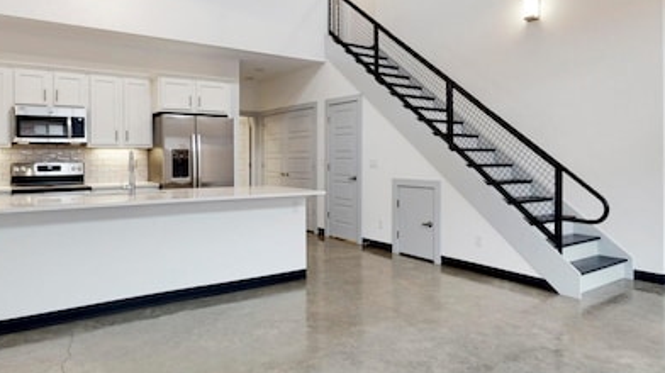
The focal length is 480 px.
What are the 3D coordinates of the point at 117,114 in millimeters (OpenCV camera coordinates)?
(-2840, -963, 6220)

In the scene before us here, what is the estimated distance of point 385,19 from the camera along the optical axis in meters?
7.59

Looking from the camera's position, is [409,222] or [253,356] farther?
[409,222]

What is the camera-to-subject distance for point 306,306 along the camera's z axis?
13.7 feet

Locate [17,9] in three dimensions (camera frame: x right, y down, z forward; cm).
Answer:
(-325, -184, 477)

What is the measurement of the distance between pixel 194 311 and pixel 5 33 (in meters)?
4.17

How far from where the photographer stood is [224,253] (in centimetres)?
449

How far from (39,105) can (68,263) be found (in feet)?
9.39

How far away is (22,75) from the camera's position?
18.3ft

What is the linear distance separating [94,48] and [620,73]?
6207mm

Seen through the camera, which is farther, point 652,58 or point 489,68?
point 489,68

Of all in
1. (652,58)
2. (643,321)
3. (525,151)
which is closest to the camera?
(643,321)

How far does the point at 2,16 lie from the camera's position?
15.6 feet

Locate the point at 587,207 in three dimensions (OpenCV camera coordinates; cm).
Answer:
(275, 22, 519)

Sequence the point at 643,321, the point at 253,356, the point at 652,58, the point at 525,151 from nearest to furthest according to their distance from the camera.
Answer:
the point at 253,356 < the point at 643,321 < the point at 652,58 < the point at 525,151

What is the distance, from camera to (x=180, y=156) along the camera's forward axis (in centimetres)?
639

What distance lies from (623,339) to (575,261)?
4.75 feet

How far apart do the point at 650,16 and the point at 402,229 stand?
137 inches

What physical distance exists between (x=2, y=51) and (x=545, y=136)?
21.2 feet

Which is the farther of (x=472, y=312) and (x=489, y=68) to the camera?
(x=489, y=68)

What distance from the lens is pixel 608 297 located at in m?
4.39

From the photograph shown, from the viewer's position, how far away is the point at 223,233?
14.7ft

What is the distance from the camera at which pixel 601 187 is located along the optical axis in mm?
5107
